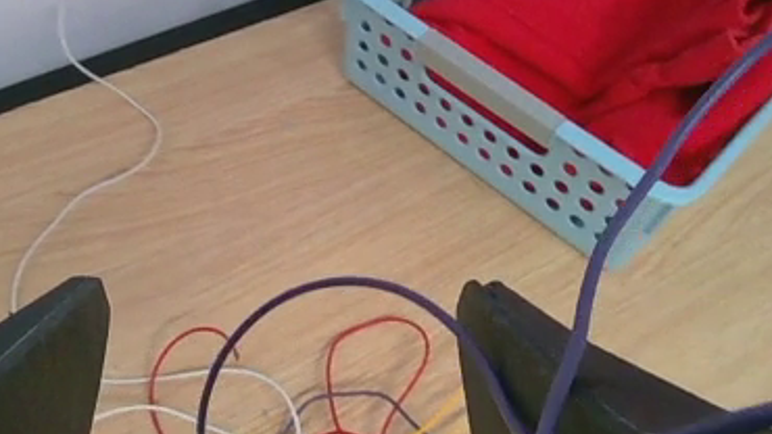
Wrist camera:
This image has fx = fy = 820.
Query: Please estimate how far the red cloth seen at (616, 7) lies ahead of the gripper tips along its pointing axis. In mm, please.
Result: 300mm
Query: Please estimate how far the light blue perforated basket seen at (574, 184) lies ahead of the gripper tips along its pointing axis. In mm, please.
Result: 180mm
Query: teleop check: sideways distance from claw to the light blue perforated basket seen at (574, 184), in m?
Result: right: 0.151m
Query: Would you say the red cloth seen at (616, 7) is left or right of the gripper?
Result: right
